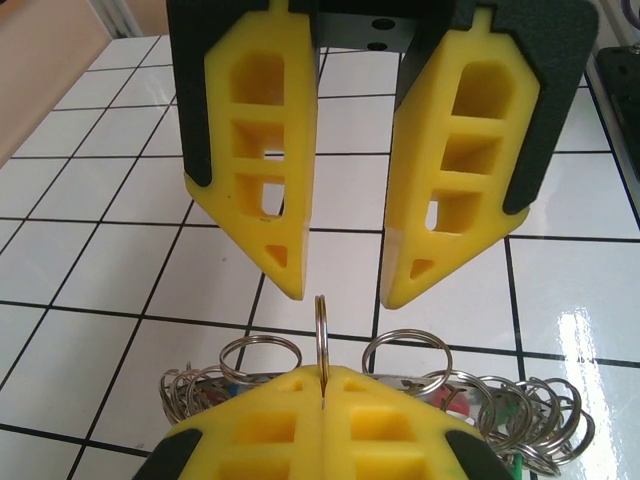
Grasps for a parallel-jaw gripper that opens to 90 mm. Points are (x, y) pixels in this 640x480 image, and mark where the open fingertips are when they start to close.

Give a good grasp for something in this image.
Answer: [[395, 318], [403, 356]]

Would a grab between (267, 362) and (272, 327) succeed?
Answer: Yes

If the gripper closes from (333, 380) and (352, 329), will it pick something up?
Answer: No

